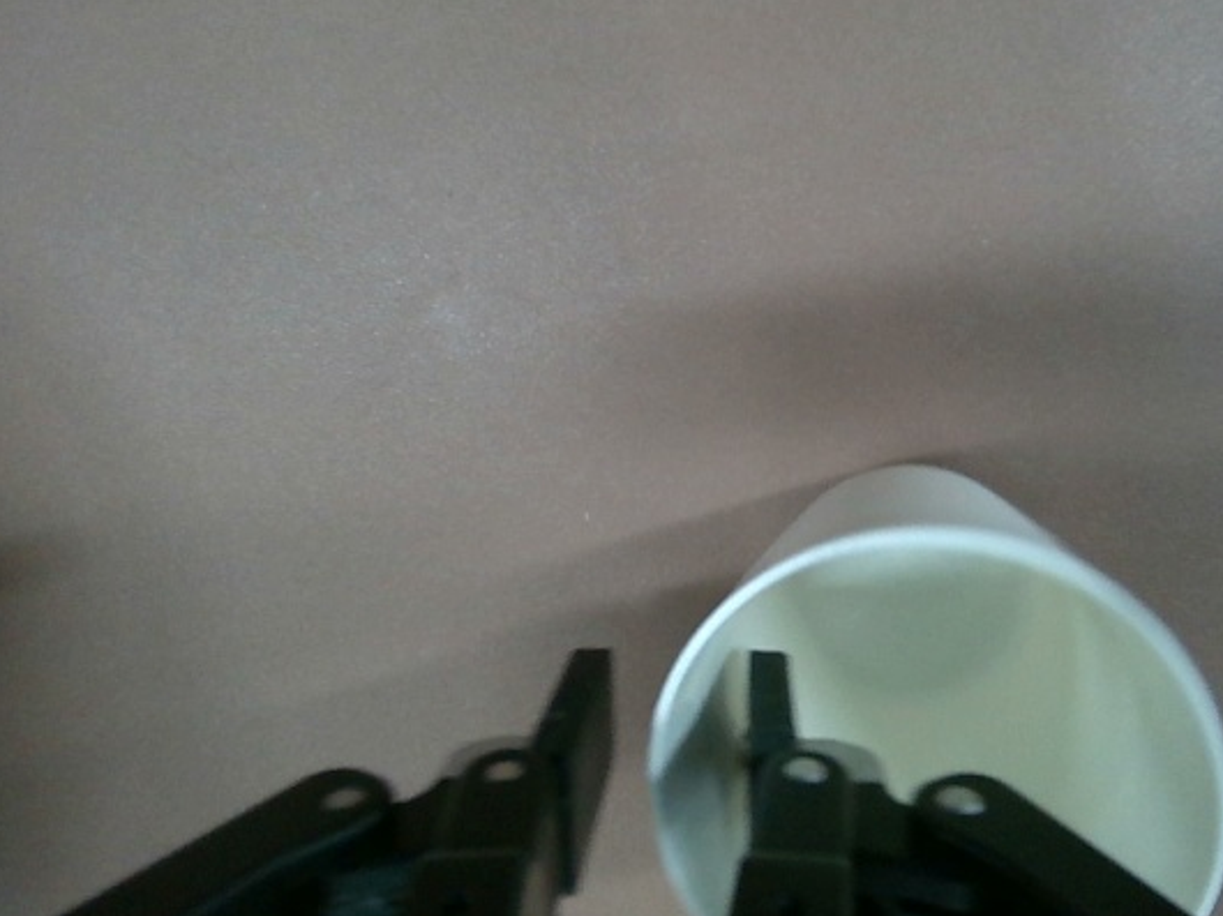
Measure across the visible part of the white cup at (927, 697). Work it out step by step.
Physical span ≈ 8.0 cm
Edges: (656, 708), (1204, 687)
Apparent span = √((1204 - 656)² + (708 - 687)²) = 548 px
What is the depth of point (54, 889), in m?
0.21
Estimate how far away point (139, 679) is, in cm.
21.0
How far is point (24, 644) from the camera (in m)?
0.21
